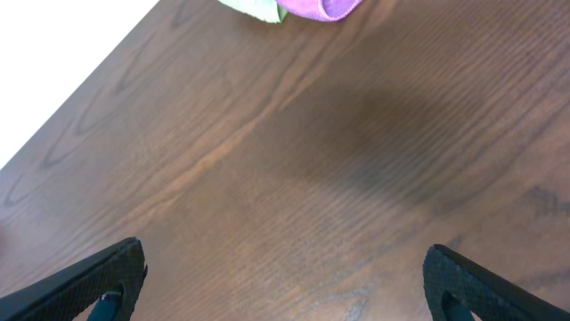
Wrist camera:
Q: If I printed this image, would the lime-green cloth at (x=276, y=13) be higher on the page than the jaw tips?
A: Yes.
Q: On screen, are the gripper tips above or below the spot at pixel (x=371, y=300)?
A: The gripper tips appear above the spot at pixel (x=371, y=300) in the picture.
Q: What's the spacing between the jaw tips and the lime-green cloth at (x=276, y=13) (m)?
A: 0.292 m away.
